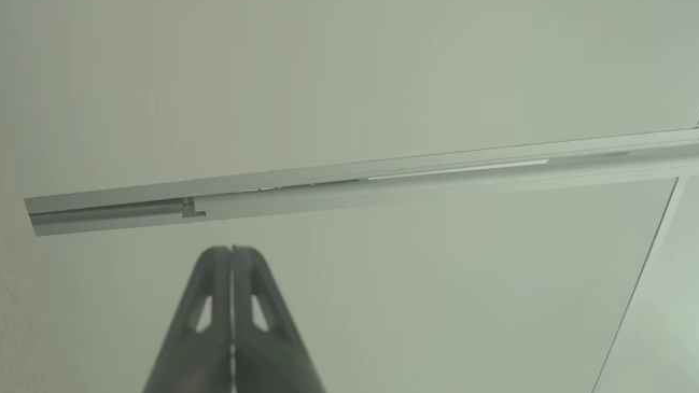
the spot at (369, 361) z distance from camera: 101.8 centimeters
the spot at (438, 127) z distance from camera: 80.8 centimeters
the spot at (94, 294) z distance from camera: 78.8 centimeters
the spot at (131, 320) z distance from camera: 83.1 centimeters
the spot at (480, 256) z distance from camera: 96.4 centimeters
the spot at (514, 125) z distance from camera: 84.1 centimeters
